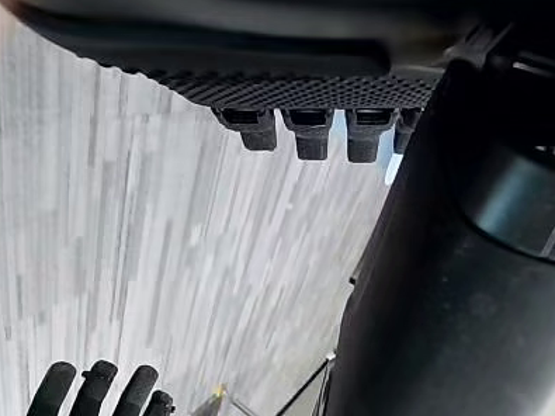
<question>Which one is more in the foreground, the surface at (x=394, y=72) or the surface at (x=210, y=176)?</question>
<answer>the surface at (x=394, y=72)</answer>
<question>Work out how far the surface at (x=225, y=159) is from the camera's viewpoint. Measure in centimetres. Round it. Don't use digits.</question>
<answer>one hundred twenty-three centimetres</answer>
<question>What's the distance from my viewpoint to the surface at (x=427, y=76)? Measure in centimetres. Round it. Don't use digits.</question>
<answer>seven centimetres</answer>
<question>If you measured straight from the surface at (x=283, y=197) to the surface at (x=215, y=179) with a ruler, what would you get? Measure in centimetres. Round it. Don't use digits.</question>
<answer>forty centimetres</answer>
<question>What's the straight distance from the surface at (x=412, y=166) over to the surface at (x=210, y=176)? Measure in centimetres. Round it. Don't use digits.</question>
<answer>one hundred eighteen centimetres</answer>
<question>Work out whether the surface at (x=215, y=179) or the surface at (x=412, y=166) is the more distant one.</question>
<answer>the surface at (x=215, y=179)</answer>
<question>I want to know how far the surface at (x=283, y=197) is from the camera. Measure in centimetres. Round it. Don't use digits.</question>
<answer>one hundred fifty-nine centimetres</answer>
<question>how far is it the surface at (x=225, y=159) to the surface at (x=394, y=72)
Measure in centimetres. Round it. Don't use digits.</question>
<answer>one hundred eighteen centimetres</answer>
